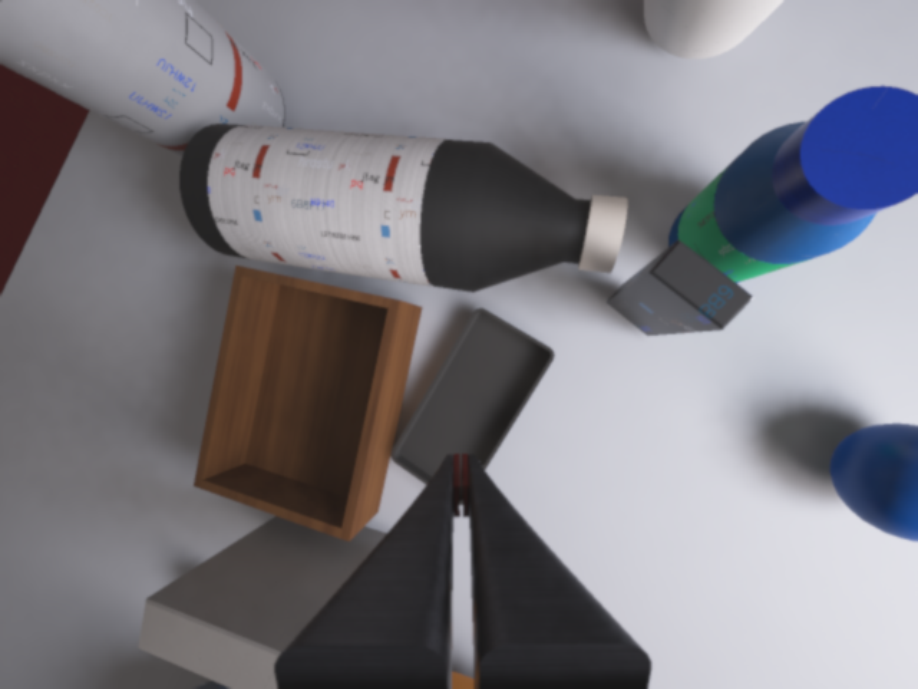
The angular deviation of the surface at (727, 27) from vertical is 11°.
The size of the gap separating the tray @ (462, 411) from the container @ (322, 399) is 0.3 cm.
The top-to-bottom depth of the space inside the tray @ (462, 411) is 0.8 cm.
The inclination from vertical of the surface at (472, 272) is 29°.
